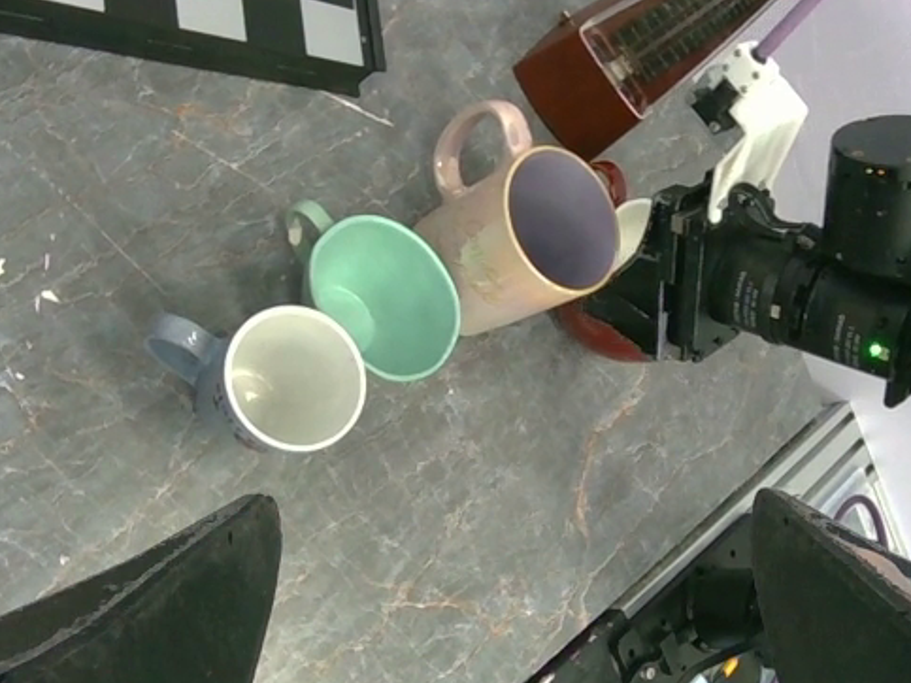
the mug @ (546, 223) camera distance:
52.0 cm
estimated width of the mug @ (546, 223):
10.4 cm
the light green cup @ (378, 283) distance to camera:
48.9 cm
